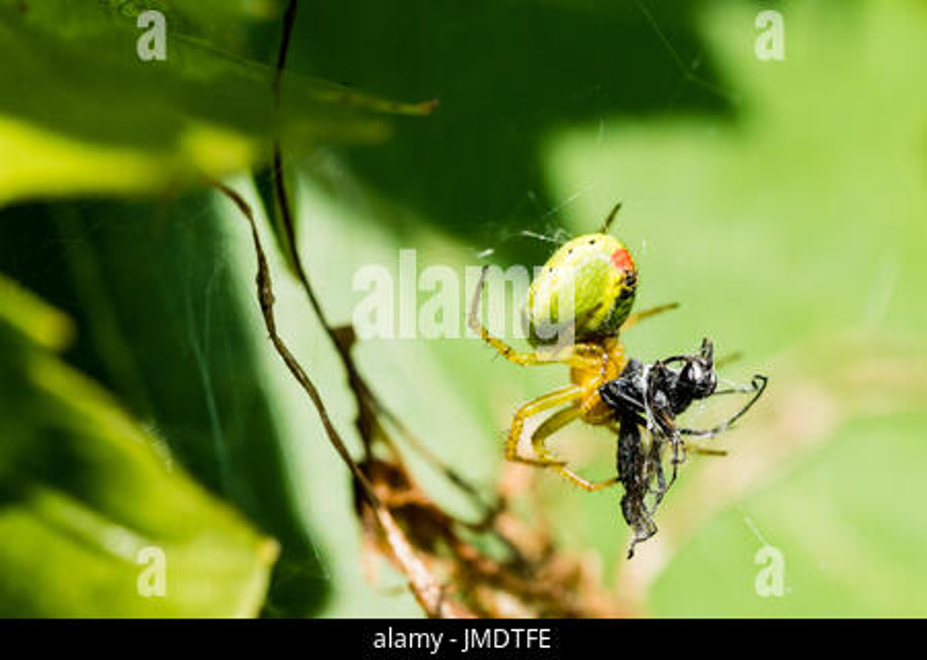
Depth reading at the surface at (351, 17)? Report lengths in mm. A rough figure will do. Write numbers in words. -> Fifty-nine millimetres
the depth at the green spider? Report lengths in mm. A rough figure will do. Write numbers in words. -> Fifty-eight millimetres
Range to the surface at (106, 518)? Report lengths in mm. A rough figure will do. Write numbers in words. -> Fifty millimetres
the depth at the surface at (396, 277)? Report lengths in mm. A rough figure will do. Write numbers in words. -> Sixty-one millimetres
